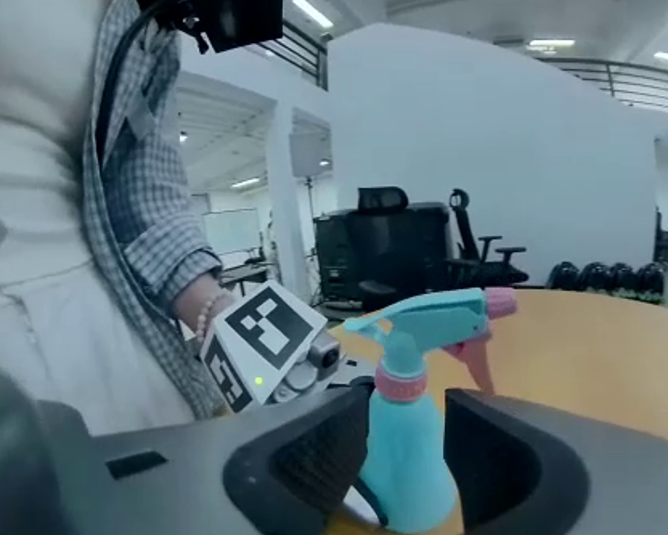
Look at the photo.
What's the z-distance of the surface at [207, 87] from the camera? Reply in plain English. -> Its depth is about 7.3 feet.
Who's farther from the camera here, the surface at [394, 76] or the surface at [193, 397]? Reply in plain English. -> The surface at [394, 76] sits farther back.
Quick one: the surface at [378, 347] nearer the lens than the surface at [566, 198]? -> Yes
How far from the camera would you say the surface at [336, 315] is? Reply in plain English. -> The camera is 8.1 feet from the surface at [336, 315].
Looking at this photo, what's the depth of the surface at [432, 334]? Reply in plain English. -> Estimated at 0.4 feet.
